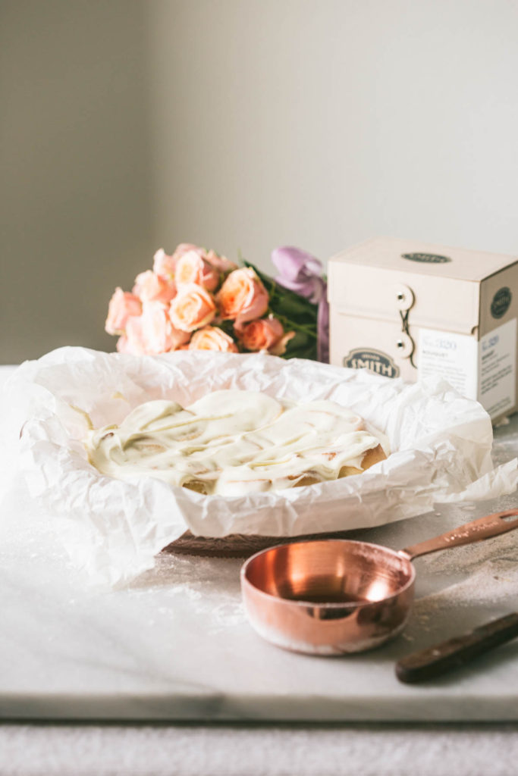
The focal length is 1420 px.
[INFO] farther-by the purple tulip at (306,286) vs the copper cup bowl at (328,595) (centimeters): 37.3
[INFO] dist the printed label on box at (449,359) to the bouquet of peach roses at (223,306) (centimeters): 19.0
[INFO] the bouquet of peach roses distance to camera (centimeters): 107.2
